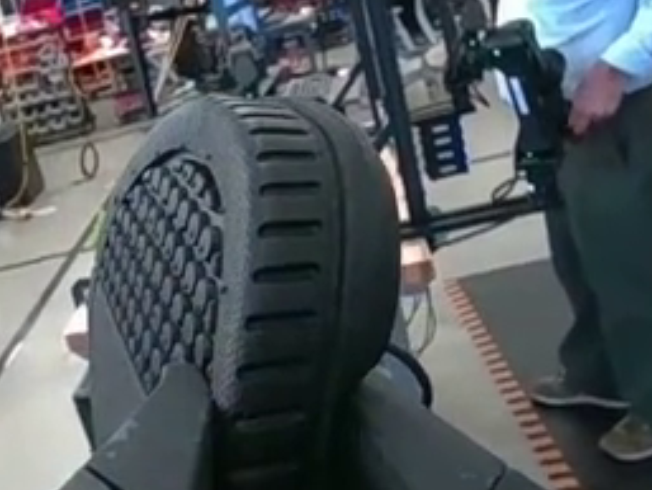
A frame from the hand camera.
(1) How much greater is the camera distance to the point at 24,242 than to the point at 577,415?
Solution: 279cm
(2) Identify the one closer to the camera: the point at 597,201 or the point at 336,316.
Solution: The point at 336,316
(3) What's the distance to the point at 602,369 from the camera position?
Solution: 241cm
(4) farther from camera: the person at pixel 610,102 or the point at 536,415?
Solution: The point at 536,415
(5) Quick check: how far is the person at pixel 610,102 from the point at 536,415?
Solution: 108cm
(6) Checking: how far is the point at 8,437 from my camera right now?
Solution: 301cm
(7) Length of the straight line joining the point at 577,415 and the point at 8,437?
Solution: 202cm
